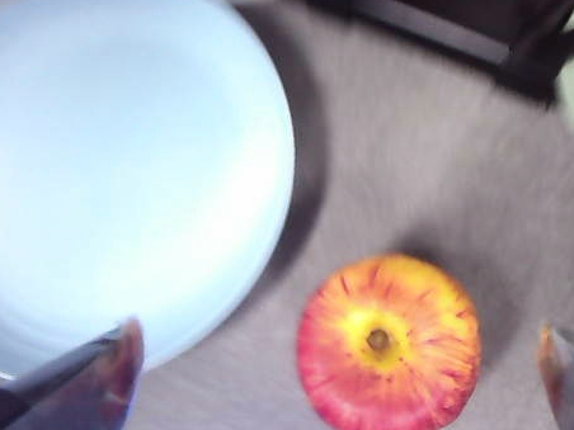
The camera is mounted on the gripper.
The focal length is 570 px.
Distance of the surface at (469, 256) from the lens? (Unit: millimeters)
252
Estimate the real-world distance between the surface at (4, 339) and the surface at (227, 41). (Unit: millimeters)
169
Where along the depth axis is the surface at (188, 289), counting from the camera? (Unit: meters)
0.267
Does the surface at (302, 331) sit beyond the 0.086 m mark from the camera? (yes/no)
Yes
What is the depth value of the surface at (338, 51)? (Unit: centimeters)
28.2
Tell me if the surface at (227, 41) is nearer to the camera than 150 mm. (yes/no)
No
